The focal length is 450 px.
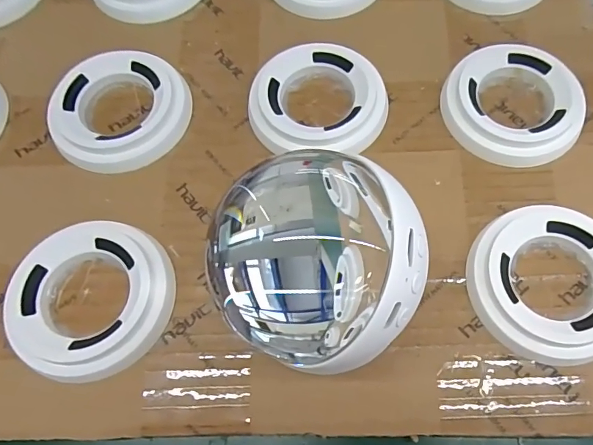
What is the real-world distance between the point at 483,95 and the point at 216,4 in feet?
0.55

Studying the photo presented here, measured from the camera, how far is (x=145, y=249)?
0.21m

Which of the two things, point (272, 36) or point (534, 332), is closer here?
point (534, 332)

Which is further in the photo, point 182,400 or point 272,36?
point 272,36

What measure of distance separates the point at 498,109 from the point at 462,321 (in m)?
0.12

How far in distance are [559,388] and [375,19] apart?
0.22 meters

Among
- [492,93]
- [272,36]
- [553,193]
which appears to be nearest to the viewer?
[553,193]

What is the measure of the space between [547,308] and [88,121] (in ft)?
0.81

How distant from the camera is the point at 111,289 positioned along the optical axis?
0.22 metres

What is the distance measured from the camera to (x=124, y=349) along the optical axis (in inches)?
7.71

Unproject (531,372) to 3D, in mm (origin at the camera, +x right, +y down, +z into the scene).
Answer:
(100, 64, 181)

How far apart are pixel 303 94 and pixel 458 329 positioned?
0.478 ft

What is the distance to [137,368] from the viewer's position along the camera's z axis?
0.657ft

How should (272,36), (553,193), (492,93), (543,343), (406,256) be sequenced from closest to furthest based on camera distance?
1. (406,256)
2. (543,343)
3. (553,193)
4. (492,93)
5. (272,36)

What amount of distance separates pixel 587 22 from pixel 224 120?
21.4cm

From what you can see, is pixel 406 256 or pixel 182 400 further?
pixel 182 400

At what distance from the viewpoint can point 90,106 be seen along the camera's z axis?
0.848 ft

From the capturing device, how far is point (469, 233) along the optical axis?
0.21 m

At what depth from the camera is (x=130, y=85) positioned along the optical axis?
0.27m

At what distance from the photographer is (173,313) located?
0.21 meters

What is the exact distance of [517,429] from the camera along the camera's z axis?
0.17 m

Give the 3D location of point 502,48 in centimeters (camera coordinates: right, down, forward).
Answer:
(11.1, -9.2, 23.9)

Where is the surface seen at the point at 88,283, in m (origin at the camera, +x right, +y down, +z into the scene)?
(-0.096, 0.030, 0.222)
